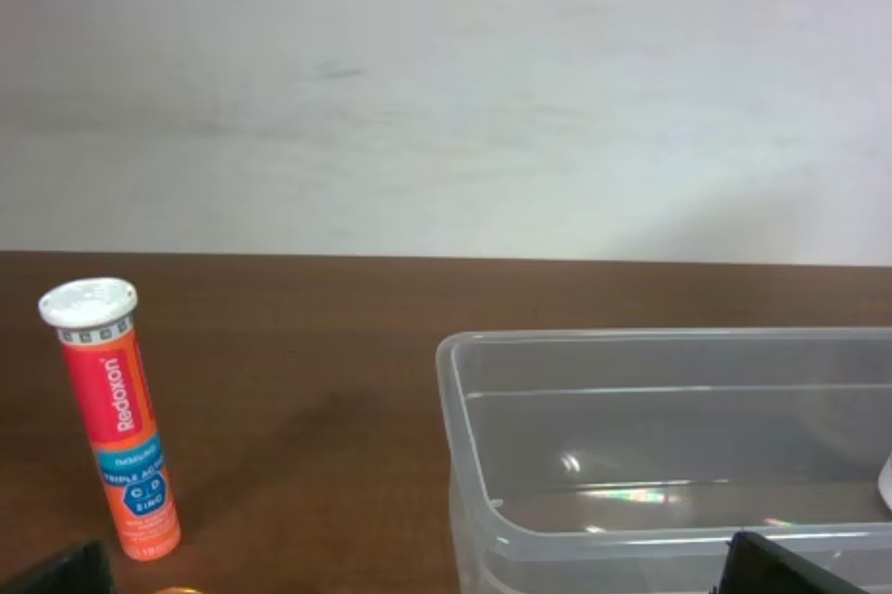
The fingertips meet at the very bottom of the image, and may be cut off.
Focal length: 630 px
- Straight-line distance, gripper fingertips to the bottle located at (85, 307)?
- Distance is 19.6cm.
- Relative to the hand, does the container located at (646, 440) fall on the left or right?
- Pretty sure it's right.
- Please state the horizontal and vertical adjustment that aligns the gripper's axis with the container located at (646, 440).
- It's 12.1cm right and 12.3cm down in the gripper's frame.
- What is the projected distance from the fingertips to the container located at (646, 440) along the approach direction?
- Roughly 21.3cm.
